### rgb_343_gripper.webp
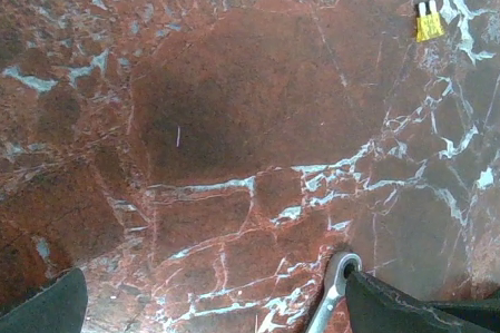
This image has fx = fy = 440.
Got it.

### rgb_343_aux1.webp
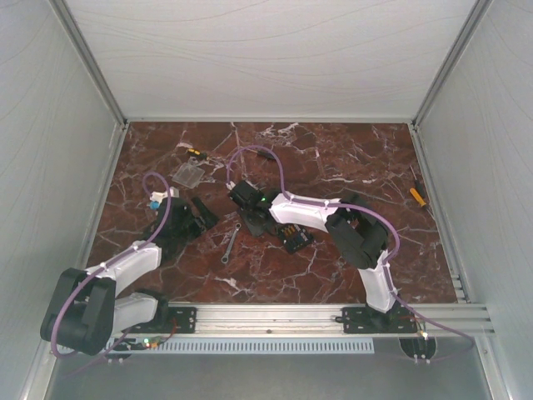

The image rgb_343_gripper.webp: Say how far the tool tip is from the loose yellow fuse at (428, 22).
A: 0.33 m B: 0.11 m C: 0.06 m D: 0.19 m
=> D
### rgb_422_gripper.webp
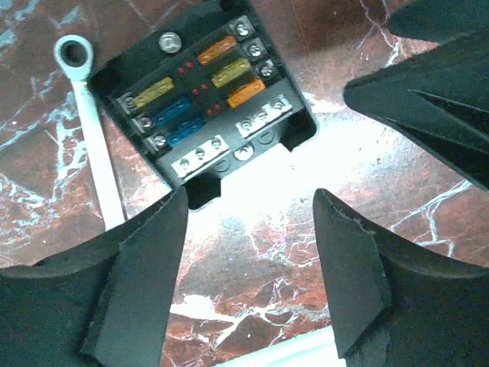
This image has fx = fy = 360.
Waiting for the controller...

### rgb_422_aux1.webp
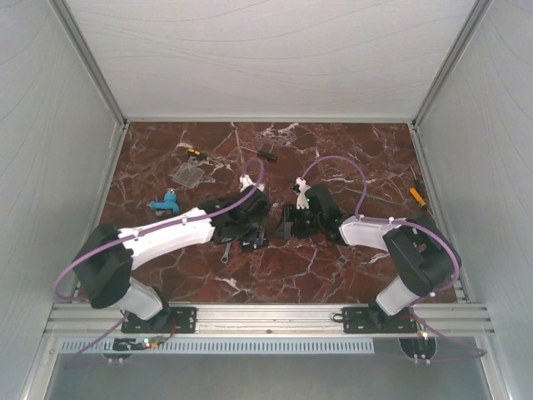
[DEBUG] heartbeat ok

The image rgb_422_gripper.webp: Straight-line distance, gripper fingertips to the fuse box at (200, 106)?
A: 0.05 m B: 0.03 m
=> A
